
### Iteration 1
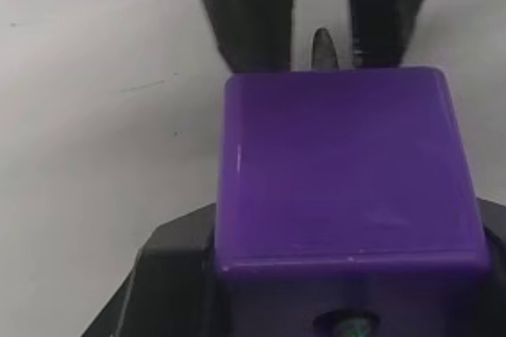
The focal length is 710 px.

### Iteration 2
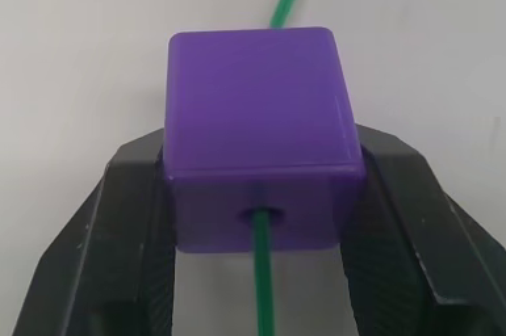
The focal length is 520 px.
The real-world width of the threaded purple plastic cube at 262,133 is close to 28 millimetres.
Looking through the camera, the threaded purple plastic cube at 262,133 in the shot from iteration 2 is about 77 millimetres away.
